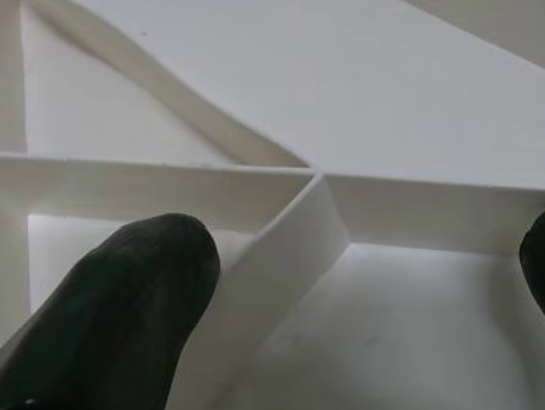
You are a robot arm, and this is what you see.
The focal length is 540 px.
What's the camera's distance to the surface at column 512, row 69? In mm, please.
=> around 132 millimetres
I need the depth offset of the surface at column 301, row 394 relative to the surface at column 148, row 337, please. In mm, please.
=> around 37 millimetres
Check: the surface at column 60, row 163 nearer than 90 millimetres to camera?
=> no
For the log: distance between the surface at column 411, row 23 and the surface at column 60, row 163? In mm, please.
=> around 97 millimetres
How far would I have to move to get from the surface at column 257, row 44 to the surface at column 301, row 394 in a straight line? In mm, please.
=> around 97 millimetres
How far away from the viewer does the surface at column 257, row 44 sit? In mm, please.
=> around 155 millimetres
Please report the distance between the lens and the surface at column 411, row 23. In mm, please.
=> around 147 millimetres
